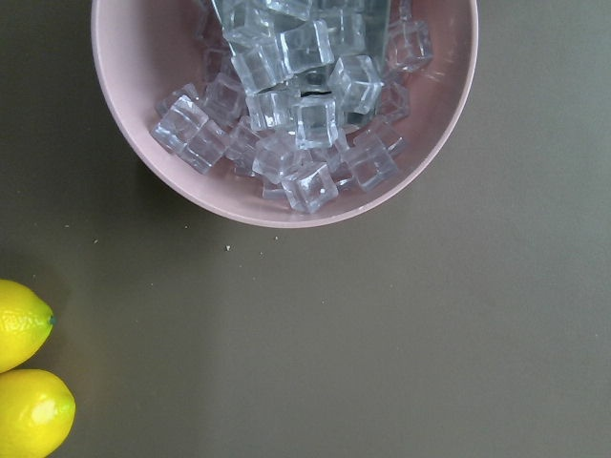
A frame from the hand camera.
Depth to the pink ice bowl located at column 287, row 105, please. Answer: ~9.6 in
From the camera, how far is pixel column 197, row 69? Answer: ~12.0 in
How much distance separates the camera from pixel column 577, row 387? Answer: ~14.3 in
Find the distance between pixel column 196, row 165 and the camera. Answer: ~10.7 in
